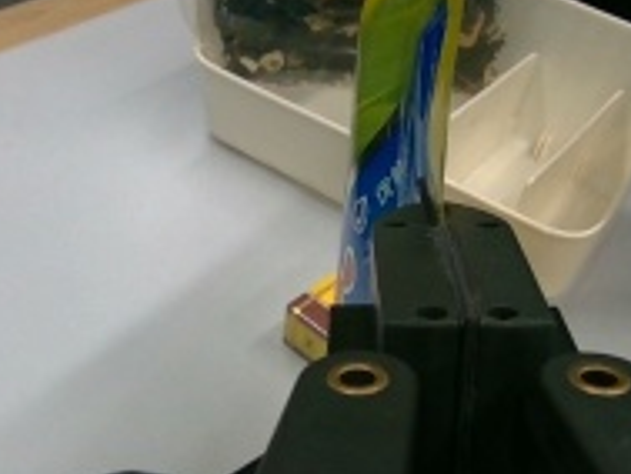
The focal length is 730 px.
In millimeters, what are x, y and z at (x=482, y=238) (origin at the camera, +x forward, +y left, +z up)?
(105, -25, 0)

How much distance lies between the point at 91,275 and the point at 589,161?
267 millimetres

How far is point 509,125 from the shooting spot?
412 mm

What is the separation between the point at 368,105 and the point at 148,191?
241 mm

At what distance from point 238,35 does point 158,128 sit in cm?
7.5

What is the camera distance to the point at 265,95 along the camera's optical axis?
356 mm

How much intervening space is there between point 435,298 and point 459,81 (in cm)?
34.1

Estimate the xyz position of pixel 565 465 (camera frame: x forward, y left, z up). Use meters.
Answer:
(0.067, -0.024, -0.022)

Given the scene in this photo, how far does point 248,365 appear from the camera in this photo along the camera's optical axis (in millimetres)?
296

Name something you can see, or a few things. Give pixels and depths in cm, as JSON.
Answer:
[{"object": "white divided tray", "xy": [549, 115], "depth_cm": 41.3}, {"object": "yellow-green seasoning pouch", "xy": [398, 58], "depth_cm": 14.4}]

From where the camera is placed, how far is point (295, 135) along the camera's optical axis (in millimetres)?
360

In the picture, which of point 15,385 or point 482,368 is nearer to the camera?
point 482,368

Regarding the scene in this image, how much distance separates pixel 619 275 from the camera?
14.41 inches

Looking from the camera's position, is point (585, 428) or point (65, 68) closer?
point (585, 428)

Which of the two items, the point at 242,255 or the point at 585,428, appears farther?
the point at 242,255

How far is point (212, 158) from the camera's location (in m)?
0.40

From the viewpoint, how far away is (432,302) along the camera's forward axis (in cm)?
8.8

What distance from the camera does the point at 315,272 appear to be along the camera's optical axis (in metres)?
0.34
